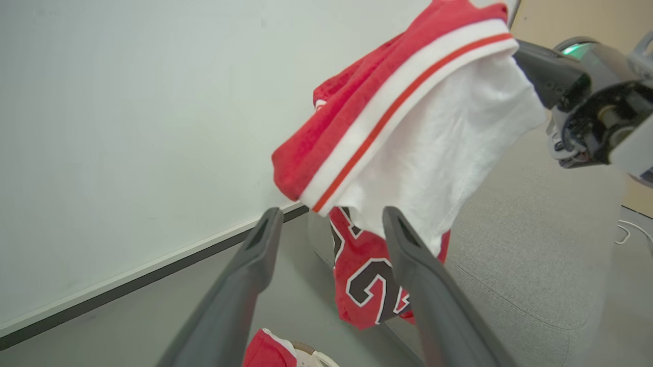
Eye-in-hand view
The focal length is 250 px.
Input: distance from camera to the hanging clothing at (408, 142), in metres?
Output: roughly 0.133 metres
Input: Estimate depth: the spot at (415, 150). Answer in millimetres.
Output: roughly 134 millimetres
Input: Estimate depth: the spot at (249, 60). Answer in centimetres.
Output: roughly 56.1 centimetres
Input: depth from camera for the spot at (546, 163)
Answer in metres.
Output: roughly 0.606 metres
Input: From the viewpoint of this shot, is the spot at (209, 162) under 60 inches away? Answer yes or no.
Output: yes
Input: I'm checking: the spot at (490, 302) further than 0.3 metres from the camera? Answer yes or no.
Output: yes
